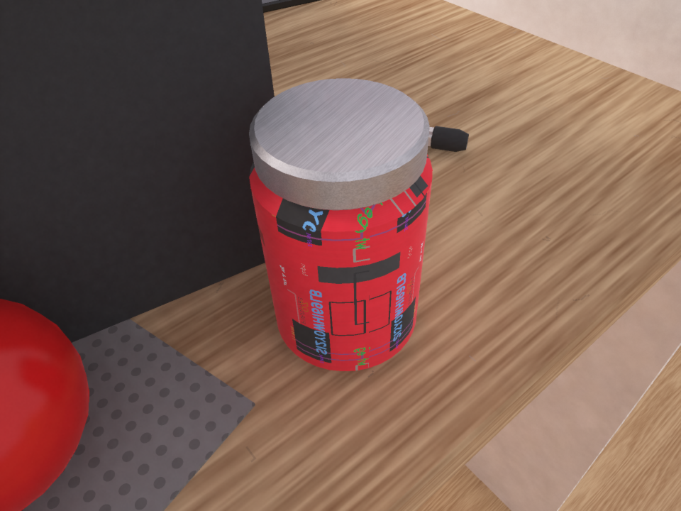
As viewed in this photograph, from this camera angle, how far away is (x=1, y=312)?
180mm

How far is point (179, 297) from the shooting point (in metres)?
0.266

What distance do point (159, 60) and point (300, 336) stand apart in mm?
117

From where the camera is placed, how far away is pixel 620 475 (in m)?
1.129

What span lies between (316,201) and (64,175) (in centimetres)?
10.1

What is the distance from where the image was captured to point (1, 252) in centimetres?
20.5

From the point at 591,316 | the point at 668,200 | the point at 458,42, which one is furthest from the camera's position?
the point at 458,42

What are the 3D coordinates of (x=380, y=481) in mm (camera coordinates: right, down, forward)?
(15, 85, 204)

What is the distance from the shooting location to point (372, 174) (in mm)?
161

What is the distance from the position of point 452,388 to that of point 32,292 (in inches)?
7.09

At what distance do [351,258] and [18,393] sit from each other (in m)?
0.112

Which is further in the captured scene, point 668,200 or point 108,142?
point 668,200

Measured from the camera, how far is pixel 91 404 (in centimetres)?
22.8

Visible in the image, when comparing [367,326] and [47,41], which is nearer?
[47,41]

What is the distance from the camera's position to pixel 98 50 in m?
0.178

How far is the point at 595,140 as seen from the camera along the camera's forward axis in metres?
0.350

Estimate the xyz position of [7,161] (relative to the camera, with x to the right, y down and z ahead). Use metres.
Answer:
(-0.114, -0.032, 0.185)

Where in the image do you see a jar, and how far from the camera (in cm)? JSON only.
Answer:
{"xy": [342, 217], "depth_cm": 17.1}
